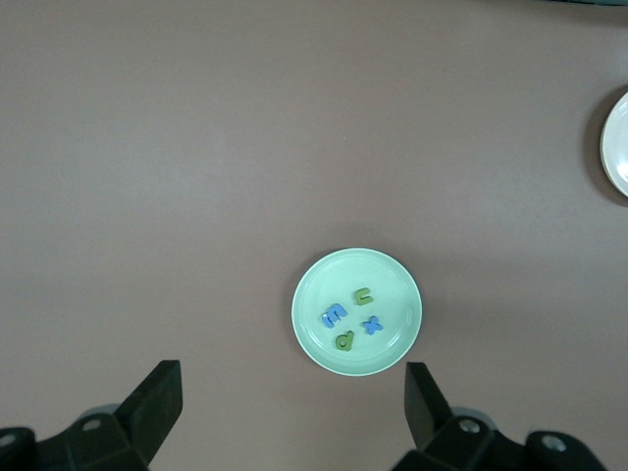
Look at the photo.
- How far does point (196,302) sit from the green plate at pixel (398,286)?
- around 12.6 in
- Looking at this photo, is point (134,418) or the green plate at pixel (398,286) farther from where the picture was taken?
- the green plate at pixel (398,286)
- From where this photo was taken, how far away is point (363,406)?
- around 24.4 in
- What's the z-distance of point (196,302) from the camera?
- around 23.7 in
- Now find how far point (177,149) is from point (134,418).
- around 21.0 in
- How much distance separates the camera from point (180,266)?
- around 23.6 in
- I need to know if point (321,43) is closer than 43 in to the camera. Return a boolean.
- true
